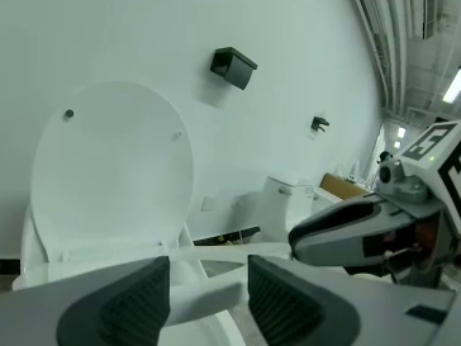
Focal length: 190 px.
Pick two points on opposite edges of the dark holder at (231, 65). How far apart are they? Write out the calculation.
Actual size: about 17.8 cm
Edges: (214, 55), (250, 77)
Size in the image = sqrt((250 - 214)^2 + (77 - 55)^2) = 42 px
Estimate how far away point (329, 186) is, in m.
1.99
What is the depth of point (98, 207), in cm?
37.8
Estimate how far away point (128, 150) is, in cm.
40.7
